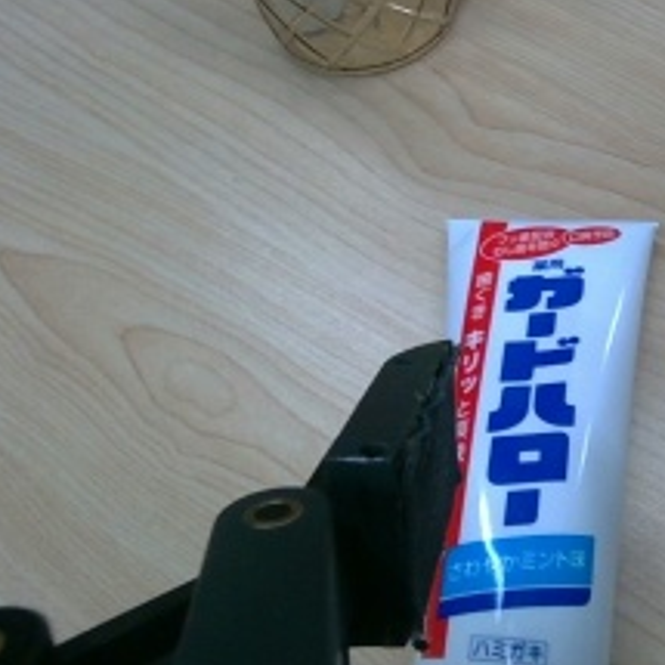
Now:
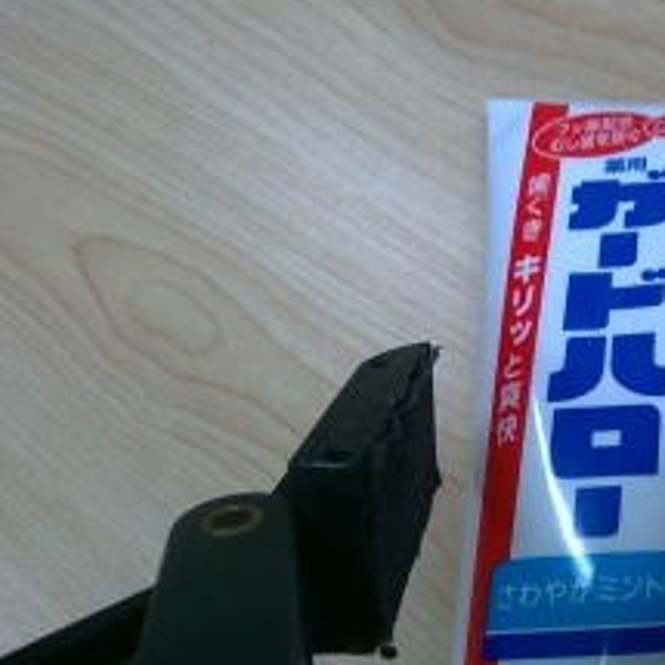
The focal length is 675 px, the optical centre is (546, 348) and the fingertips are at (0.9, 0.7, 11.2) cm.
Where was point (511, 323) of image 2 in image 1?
[462, 378]
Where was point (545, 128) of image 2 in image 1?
[490, 239]
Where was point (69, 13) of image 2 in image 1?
[127, 160]
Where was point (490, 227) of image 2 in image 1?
[448, 310]
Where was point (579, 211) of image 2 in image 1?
[513, 298]
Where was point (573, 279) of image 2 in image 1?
[507, 346]
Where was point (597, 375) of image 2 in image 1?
[524, 412]
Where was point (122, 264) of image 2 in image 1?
[159, 347]
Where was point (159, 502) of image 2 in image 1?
[182, 533]
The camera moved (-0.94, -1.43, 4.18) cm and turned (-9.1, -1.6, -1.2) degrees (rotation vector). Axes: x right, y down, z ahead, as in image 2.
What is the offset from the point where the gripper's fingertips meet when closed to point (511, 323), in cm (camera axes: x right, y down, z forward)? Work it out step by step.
In image 1: (462, 378)
Lens distortion: small
Without the rotation = (462, 378) rotated by (9.1, 1.6, 1.2) degrees = (481, 269)
Disparity in y = 269 - 323 = -54 px
Pixels from centre = 269 - 348 = -79 px
Depth = (focal length * move down - pixels from centre * move ahead) / disparity = (675 * (-1.43) - (-79) * 4.18) / (-54) = (-965.25 - (-330.22)) / (-54) = -635.03 / (-54) = 11.8 cm
Right of the camera = (x - centre x) * depth / focal length = (511 - 546) * 11.8 / 675 = -0.6 cm
Down from the camera = (y - centre y) * depth / focal length = (323 - 348) * 11.8 / 675 = -0.4 cm
Offset = (right, down, depth) - fingertips = (-0.6, -0.4, 11.8) - (0.9, 0.7, 11.2) = (-1.5, -1.1, 0.6) cm
Between the fingers? maybe
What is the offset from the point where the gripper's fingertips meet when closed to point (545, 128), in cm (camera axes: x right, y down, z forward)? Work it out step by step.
In image 1: (490, 239)
Lens distortion: small
Without the rotation = (490, 239) rotated by (9.1, 1.6, 1.2) degrees = (511, 124)
Disparity in x = 511 - 545 = -34 px
Pixels from centre = 511 - 546 = -35 px
Depth = (focal length * move right - pixels from centre * move ahead) / disparity = (675 * (-0.94) - (-35) * 4.18) / (-34) = (-634.5 - (-146.3)) / (-34) = -488.2 / (-34) = 14.4 cm
Right of the camera = (x - centre x) * depth / focal length = (545 - 546) * 14.4 / 675 = 0.0 cm
Down from the camera = (y - centre y) * depth / focal length = (128 - 348) * 14.4 / 675 = -4.7 cm
Offset = (right, down, depth) - fingertips = (0.0, -4.7, 14.4) - (0.9, 0.7, 11.2) = (-0.9, -5.4, 3.2) cm
Between the fingers? no
